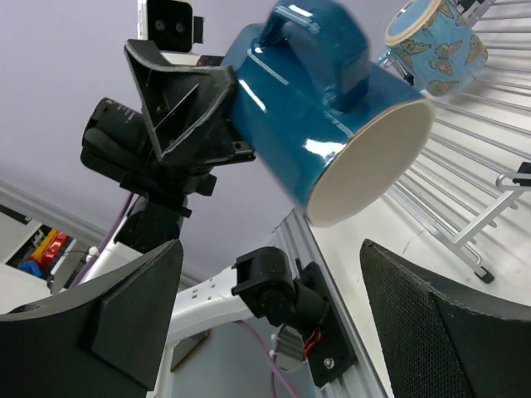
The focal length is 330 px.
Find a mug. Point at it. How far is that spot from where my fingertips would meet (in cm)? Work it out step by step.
Where the fingertips would meet: pixel (269, 243), depth ≈ 14.9 cm
Mug: pixel (432, 41), depth ≈ 39.7 cm
Forward = object depth - fingertip depth = 39.7 - 14.9 = 24.8 cm
Right of the fingertips ≈ 19.9 cm
Down from the fingertips ≈ -21.8 cm
Straight-line distance = √(forward² + right² + down²) = √(24.8² + 19.9² + (-21.8)²) = 38.6 cm
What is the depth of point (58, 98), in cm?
56.2
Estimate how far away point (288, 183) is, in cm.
15.7
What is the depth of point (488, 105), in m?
0.447
